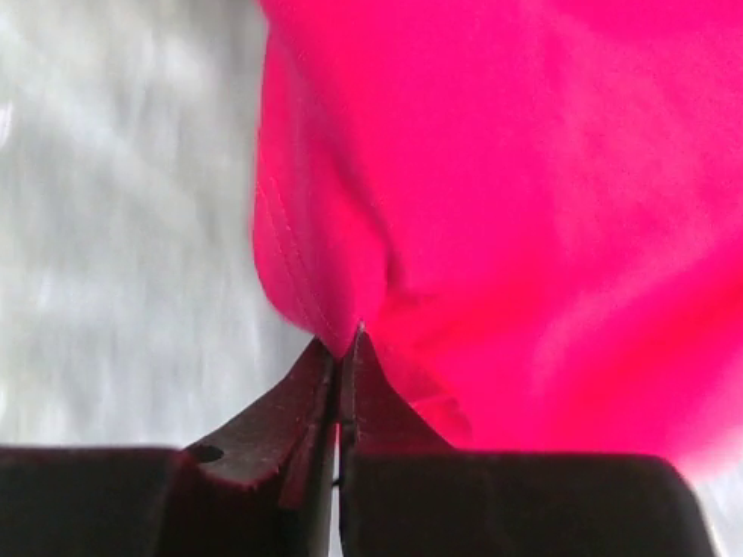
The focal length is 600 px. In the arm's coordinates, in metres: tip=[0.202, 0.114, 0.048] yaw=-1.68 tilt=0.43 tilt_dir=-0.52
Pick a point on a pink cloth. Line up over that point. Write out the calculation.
Pink cloth: at (548, 155)
Where the gripper would land: (336, 320)
Offset right in the image ≈ 0.064 m
Offset up in the image ≈ 0.036 m
Image right, in the arm's axes = (cos(yaw), sin(yaw)) = (cos(-1.68), sin(-1.68)) = (-0.109, -0.994)
Image up, in the arm's axes = (-sin(yaw), cos(yaw)) = (0.994, -0.109)
Move = offset right * image right + offset up * image up = 0.064 * (-0.109, -0.994) + 0.036 * (0.994, -0.109) = (0.029, -0.068) m
Target = tip + move = (0.202, 0.114) + (0.029, -0.068) = (0.231, 0.046) m
Length of the move = sqrt(0.029^2 + (-0.068)^2) = 0.074 m
Lined up before moving (within 0.02 m)? 0.074 >= 0.02, so no
